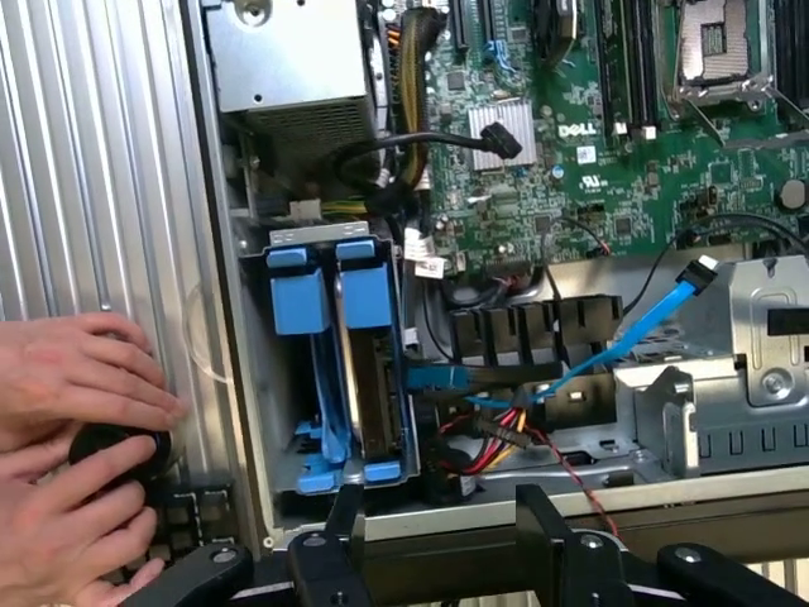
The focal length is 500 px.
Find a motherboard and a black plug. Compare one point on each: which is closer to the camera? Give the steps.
Motherboard: pixel (652, 113), depth ≈ 34.5 cm
Black plug: pixel (501, 142), depth ≈ 29.4 cm
Depths: 29.4 < 34.5
Closer: black plug
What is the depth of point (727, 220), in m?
0.362
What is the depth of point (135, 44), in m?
0.372
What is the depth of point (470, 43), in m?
0.349
